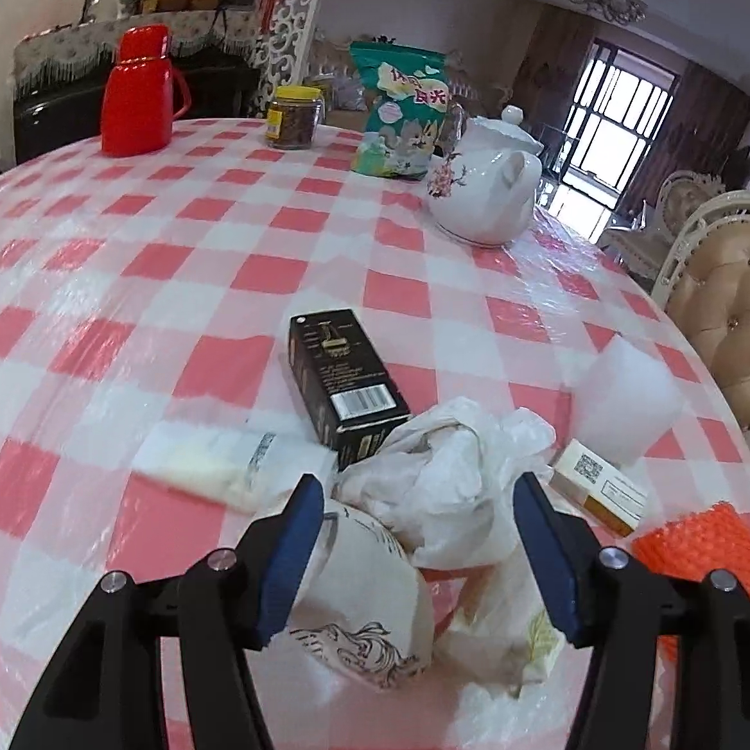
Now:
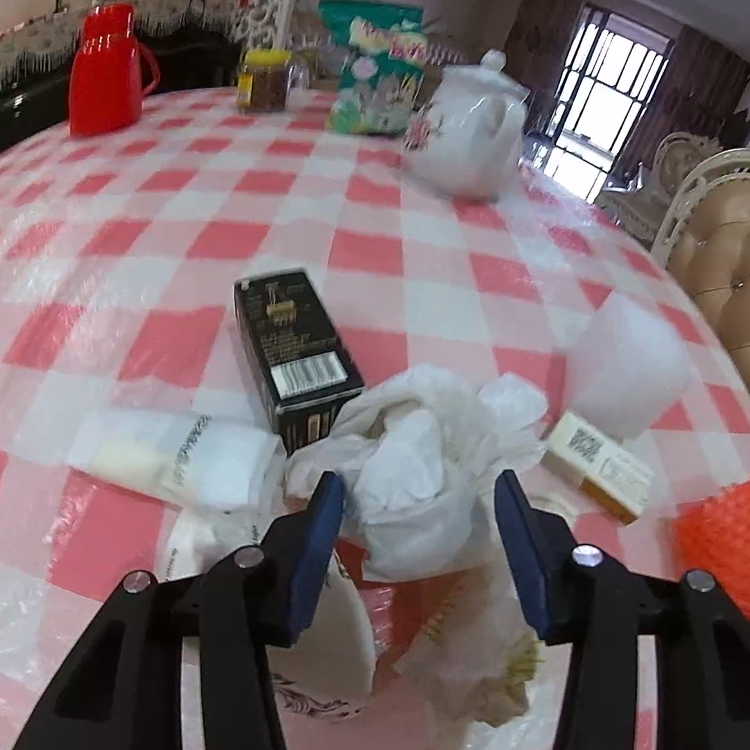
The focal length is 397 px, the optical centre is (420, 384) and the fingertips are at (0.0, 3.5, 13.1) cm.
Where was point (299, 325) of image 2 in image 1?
[353, 360]
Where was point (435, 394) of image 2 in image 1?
[473, 419]
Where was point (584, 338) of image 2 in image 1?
[587, 376]
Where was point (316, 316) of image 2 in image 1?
[366, 352]
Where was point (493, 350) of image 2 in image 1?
[509, 386]
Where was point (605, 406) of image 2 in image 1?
[605, 436]
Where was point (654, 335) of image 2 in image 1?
[650, 374]
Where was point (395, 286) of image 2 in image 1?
[424, 325]
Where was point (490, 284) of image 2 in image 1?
[505, 326]
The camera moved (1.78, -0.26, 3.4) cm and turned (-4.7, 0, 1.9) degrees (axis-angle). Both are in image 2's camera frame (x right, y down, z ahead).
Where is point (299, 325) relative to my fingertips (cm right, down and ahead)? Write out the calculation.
In image 1: (353, 360)
Lens distortion: too large to triangulate
Depth by eye ≈ 17.1 cm
Right of the camera ≈ -5.4 cm
Down from the camera ≈ -2.6 cm
From the fingertips = (right, down, depth) - fingertips = (-5.4, -2.6, 17.1) - (0.0, 3.5, 13.1) = (-5.4, -6.1, 4.0) cm
Between the fingers? no
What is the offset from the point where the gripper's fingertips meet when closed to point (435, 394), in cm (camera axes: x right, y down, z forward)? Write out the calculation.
In image 1: (473, 419)
Lens distortion: small
With the camera's turn undone = (473, 419) rotated by (4.7, 0, -1.9) degrees = (473, 385)
Disparity in x = 473 - 435 = 38 px
Pixels from centre = 473 - 420 = 53 px
Depth = (focal length × move right - pixels from centre × move ahead) / disparity = (397 × 1.78 - 53 × 3.4) / 38 = (706.66 - 180.2) / 38 = 526.46 / 38 = 13.9 cm
Right of the camera = (x - centre x) × depth / focal length = (435 - 420) × 13.9 / 397 = 0.5 cm
Down from the camera = (y - centre y) × depth / focal length = (394 - 384) × 13.9 / 397 = 0.4 cm
From the fingertips = (right, down, depth) - fingertips = (0.5, 0.4, 13.9) - (0.0, 3.5, 13.1) = (0.5, -3.1, 0.8) cm
Between the fingers? no
